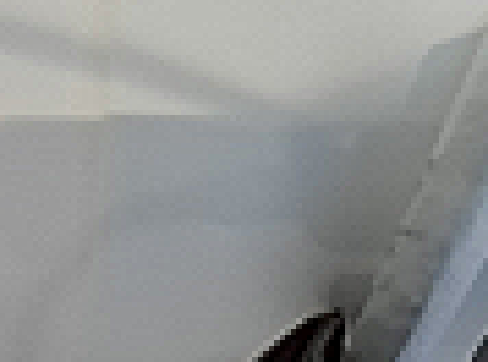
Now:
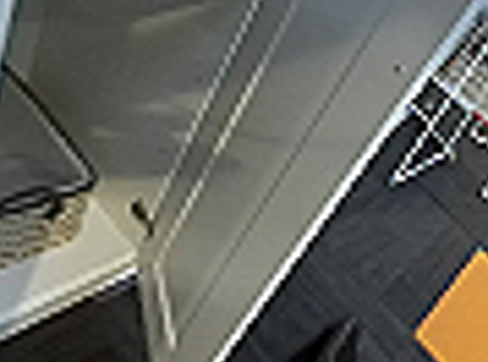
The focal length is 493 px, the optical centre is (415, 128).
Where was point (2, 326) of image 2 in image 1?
out of view
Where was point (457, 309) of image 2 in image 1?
out of view
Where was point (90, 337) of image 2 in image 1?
out of view
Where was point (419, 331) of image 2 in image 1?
out of view
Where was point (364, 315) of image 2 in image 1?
out of view
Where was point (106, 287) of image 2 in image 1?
out of view
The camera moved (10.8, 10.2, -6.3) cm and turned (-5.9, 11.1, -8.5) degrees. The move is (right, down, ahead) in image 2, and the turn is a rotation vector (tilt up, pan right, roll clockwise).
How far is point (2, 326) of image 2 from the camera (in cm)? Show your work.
Same point in image 1: out of view, so can't triangulate
Depth by eye ≈ 92.4 cm
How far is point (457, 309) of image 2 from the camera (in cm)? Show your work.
Same point in image 1: out of view, so can't triangulate
Depth by eye ≈ 161.4 cm
